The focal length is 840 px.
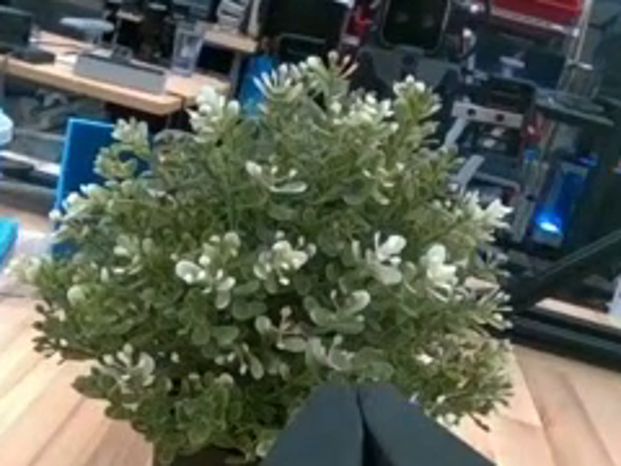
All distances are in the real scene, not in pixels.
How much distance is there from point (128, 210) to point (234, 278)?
2.20 inches

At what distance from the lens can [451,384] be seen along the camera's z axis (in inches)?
11.95

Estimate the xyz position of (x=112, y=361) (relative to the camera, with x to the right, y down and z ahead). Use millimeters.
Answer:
(-66, 43, 274)

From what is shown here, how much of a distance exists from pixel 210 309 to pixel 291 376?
0.034 m

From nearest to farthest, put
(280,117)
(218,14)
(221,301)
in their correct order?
(221,301), (280,117), (218,14)

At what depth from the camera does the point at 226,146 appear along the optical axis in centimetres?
27.8

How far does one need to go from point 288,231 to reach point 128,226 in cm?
6.0

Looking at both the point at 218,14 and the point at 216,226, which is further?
the point at 218,14

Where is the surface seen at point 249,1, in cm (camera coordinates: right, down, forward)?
(-33.5, -125.1, 461.5)

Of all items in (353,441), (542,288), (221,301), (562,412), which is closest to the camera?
(353,441)

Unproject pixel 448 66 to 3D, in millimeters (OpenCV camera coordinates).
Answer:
(93, -113, 580)

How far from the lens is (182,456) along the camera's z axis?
31.4 centimetres

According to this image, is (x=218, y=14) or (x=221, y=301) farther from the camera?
(x=218, y=14)

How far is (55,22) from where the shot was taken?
137.32 inches

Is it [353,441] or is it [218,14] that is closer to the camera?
[353,441]

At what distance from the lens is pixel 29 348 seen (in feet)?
1.696

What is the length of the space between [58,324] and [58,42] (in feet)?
7.190

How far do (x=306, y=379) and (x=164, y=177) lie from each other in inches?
3.40

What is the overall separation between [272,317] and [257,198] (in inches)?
1.52

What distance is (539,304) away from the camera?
82.5cm

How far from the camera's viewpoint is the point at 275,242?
0.876ft

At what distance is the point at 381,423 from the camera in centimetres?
9.2

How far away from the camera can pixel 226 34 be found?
4.535m
